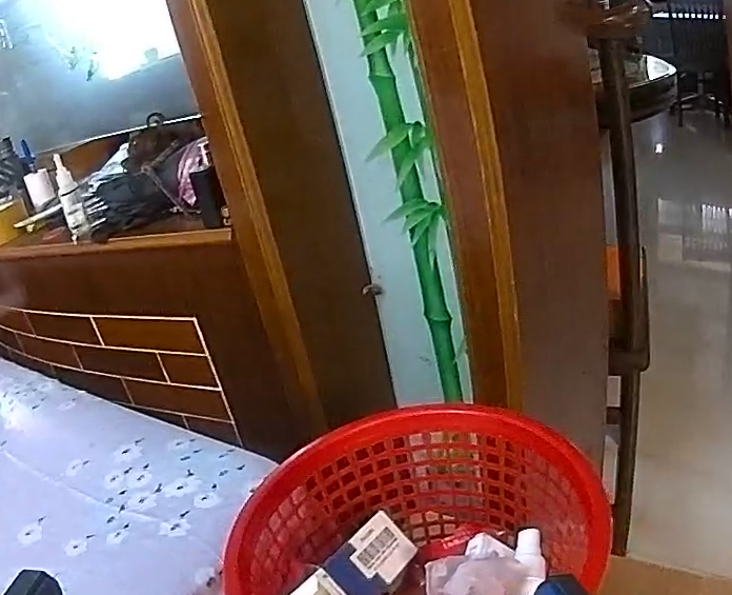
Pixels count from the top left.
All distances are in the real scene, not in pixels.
The distance separating pixel (693, 475) and pixel (714, 101) is roughly 3.49 m.
The distance separating pixel (688, 513) and pixel (725, 252) is roughly 1.49 m.
The distance separating pixel (117, 234) and pixel (557, 41) is roughly 0.56 m.
The depth of pixel (557, 41) is 0.57 m.
Comparing pixel (725, 252) with pixel (688, 513), the nearer to the camera is pixel (688, 513).
Of pixel (117, 234) and pixel (714, 101), the camera is closer to pixel (117, 234).
Comparing how far pixel (693, 475) and pixel (34, 187) are from the camera, the nearer is pixel (34, 187).
